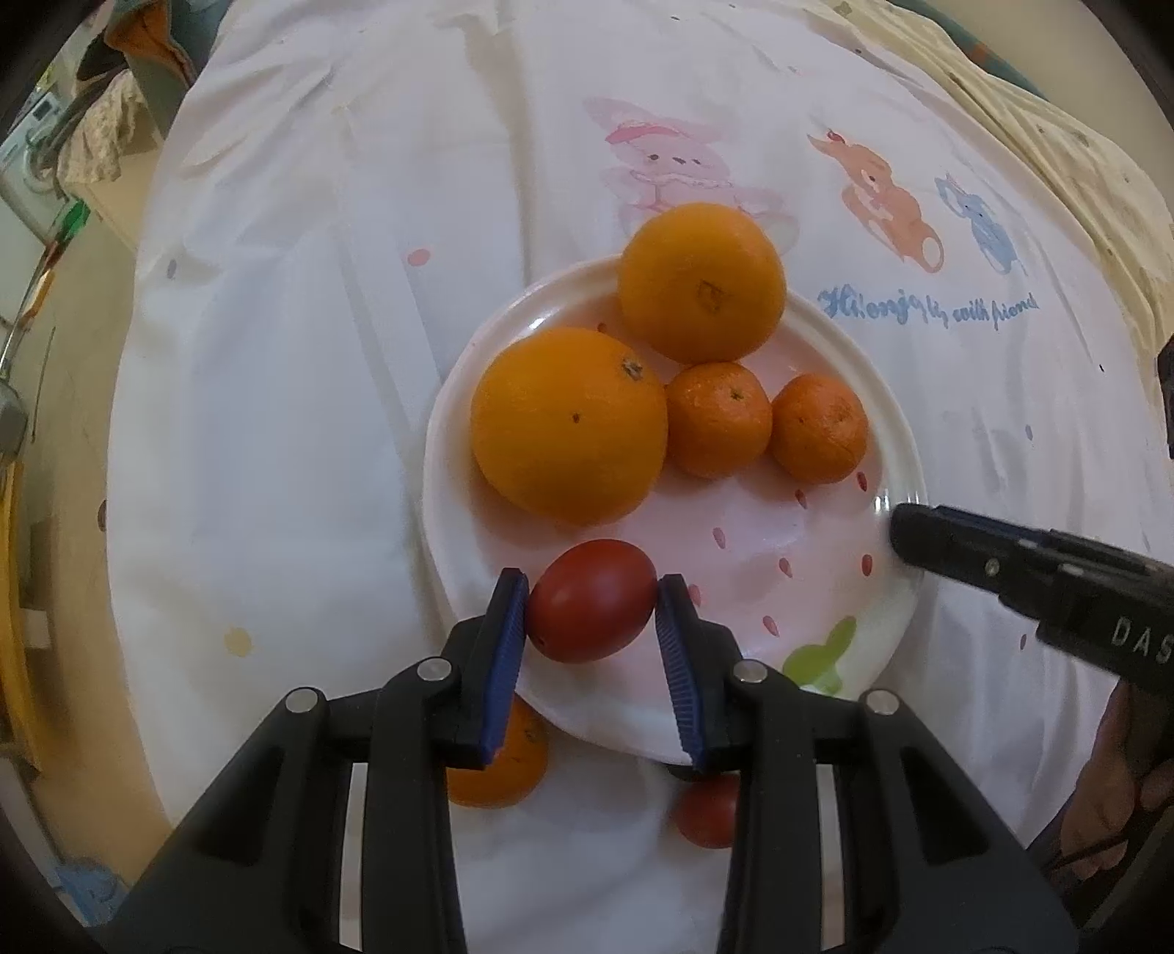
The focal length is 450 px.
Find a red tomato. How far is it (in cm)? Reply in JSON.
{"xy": [593, 601], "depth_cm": 10.7}
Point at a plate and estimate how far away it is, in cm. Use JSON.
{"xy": [789, 564], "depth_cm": 16.9}
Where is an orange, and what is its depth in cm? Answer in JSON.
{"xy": [569, 425], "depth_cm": 11.9}
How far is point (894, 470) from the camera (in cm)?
16.6
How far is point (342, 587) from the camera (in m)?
0.13
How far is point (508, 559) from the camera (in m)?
0.15
